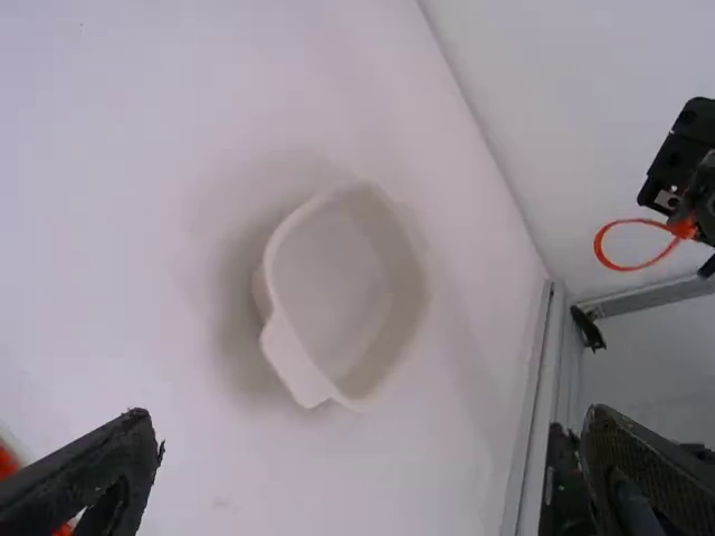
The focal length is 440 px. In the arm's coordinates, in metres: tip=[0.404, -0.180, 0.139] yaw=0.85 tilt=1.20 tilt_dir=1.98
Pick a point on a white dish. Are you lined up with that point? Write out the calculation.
White dish: pixel (341, 279)
Going straight down, the gripper lands at: (86, 485)
Gap right in the image ≈ 0.151 m
Gap up in the image ≈ 0.172 m
Image right, in the arm's axes = (cos(yaw), sin(yaw)) = (cos(0.85), sin(0.85)) = (0.660, 0.751)
Image up, in the arm's axes = (-sin(yaw), cos(yaw)) = (-0.751, 0.660)
Move = gap right · image right + gap up · image up = 0.151 · (0.660, 0.751) + 0.172 · (-0.751, 0.660) = (-0.030, 0.227) m
New position = tip + move = (0.404, -0.180) + (-0.030, 0.227) = (0.374, 0.047) m
Length of the move = √((-0.030)² + 0.227²) = 0.229 m
Lined up (within 0.02 m)? 0.229 ≥ 0.02, so no
